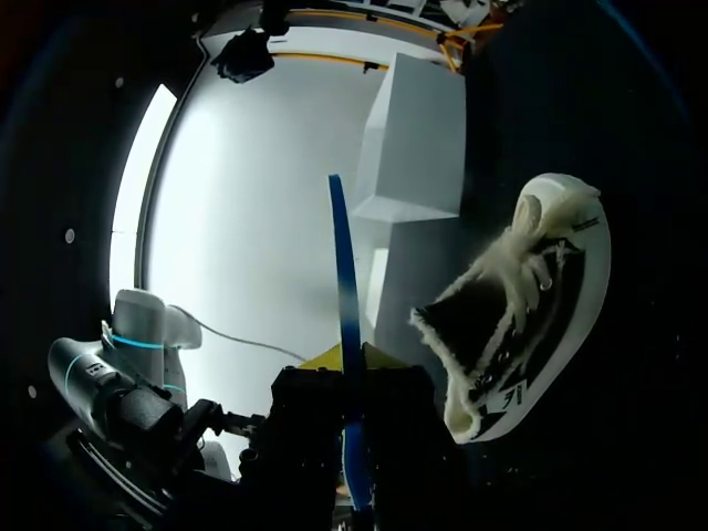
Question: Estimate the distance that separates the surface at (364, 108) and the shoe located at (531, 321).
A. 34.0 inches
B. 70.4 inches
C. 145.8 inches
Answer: B

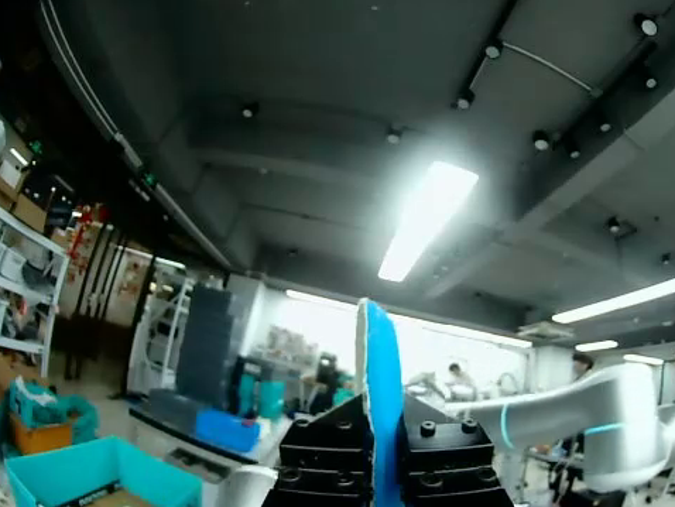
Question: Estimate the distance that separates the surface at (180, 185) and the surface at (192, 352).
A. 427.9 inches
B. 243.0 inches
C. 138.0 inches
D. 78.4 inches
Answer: D

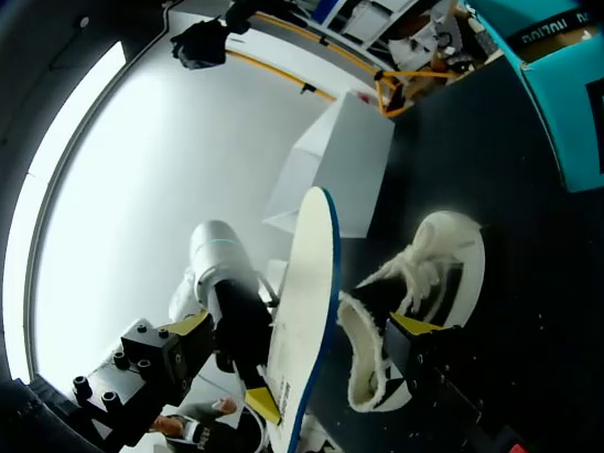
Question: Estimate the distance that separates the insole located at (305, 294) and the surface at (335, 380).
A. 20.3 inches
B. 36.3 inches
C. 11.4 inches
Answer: C

